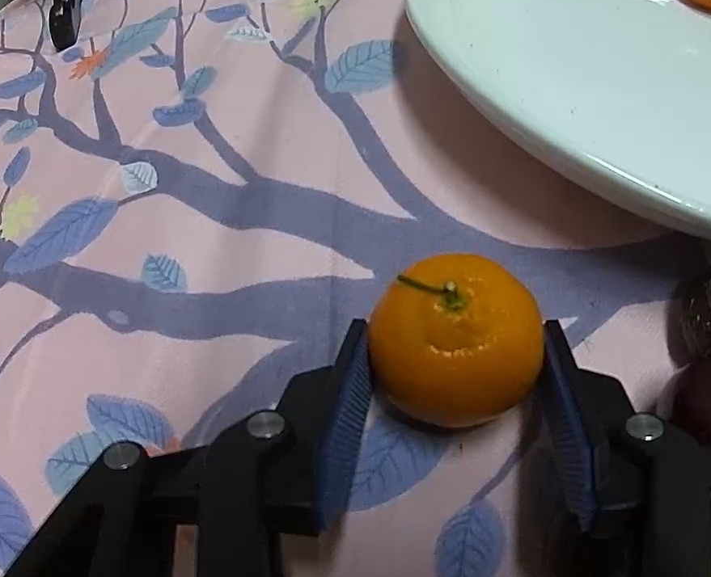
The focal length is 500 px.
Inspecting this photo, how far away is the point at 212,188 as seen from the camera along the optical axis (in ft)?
0.556

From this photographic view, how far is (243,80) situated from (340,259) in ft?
0.349

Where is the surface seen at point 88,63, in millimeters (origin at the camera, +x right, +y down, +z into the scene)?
(-160, -117, 235)

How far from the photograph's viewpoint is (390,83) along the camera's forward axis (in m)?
0.180

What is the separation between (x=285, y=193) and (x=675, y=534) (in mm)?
144

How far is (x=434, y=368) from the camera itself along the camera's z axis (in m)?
0.099

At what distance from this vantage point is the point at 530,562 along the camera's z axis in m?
0.101

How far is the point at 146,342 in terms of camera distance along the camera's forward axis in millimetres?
142

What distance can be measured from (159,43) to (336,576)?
0.253 metres

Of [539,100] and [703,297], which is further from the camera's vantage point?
[539,100]

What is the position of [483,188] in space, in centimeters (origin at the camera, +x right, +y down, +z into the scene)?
(4.1, -3.2, 15.6)

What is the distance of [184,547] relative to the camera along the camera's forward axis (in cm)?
11.1

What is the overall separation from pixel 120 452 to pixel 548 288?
0.386ft

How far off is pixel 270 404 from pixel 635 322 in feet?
0.341

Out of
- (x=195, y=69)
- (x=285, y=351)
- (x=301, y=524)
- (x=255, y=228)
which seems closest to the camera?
(x=301, y=524)

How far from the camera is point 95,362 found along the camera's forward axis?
141 mm

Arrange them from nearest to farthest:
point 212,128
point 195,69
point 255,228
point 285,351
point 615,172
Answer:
point 615,172
point 285,351
point 255,228
point 212,128
point 195,69

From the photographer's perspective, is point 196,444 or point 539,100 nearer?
point 196,444

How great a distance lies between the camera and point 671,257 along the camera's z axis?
136mm

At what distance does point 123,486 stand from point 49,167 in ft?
0.583

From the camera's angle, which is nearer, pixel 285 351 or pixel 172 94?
pixel 285 351

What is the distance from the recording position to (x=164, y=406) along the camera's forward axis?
0.132 meters

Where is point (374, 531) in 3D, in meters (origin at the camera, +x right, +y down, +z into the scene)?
(0.002, 0.058, 0.109)
